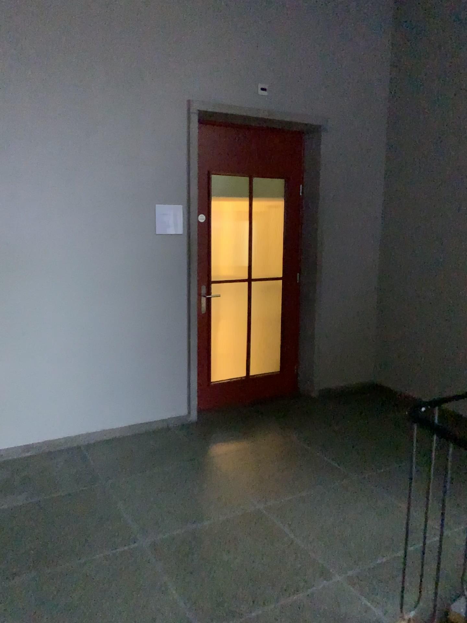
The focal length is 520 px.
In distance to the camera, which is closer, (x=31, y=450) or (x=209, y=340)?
(x=31, y=450)

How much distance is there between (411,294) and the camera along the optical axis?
15.0 feet

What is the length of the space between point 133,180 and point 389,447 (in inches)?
103

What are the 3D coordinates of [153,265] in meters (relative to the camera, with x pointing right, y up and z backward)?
(-0.58, 0.29, -3.81)

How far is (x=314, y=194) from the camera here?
4.43m

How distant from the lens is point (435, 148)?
423 cm

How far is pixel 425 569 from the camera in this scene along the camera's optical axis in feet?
7.23

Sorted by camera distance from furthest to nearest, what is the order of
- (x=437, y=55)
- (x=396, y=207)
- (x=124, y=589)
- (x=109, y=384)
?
(x=396, y=207) > (x=437, y=55) > (x=109, y=384) > (x=124, y=589)

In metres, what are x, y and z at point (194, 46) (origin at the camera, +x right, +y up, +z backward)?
(-0.27, 1.86, -3.74)

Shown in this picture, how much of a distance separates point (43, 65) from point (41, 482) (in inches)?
101

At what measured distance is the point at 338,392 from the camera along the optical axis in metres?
4.84

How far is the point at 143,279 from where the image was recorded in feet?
12.4

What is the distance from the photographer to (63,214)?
11.3ft

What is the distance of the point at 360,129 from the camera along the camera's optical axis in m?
4.58

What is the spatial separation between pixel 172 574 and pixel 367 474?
1476 millimetres

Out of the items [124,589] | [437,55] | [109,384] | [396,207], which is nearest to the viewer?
[124,589]

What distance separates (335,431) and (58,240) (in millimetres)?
2456

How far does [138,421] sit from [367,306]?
2378mm

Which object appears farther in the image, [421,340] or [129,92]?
[421,340]

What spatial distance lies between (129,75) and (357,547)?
10.5 feet

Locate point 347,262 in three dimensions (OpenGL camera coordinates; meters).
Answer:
(1.06, 0.38, -4.75)

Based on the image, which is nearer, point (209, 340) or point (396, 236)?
point (209, 340)

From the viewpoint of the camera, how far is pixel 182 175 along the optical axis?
3830 mm
